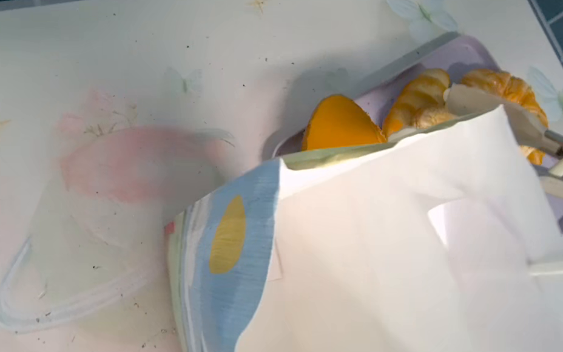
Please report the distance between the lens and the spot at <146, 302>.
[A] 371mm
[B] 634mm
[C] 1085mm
A
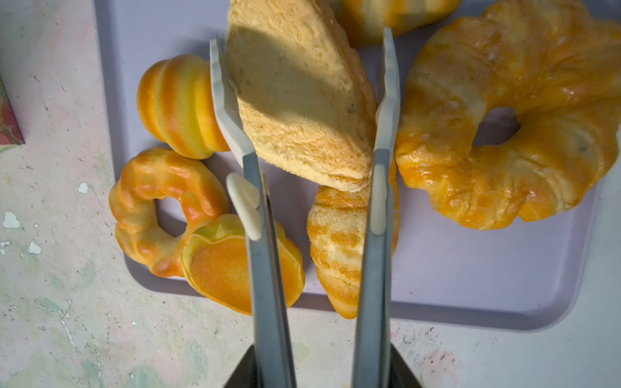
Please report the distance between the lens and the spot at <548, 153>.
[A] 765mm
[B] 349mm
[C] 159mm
C
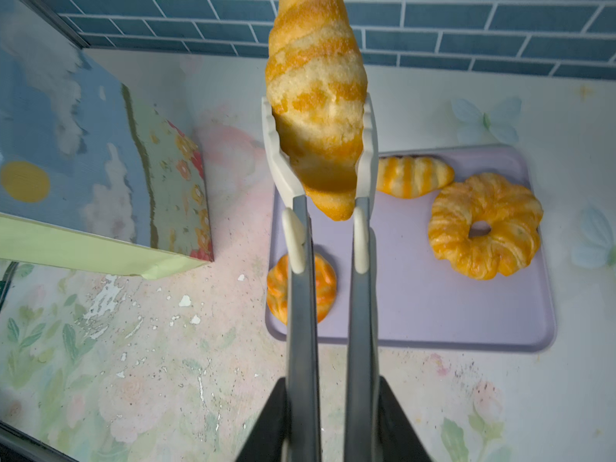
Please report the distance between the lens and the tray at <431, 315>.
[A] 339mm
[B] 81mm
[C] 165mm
A
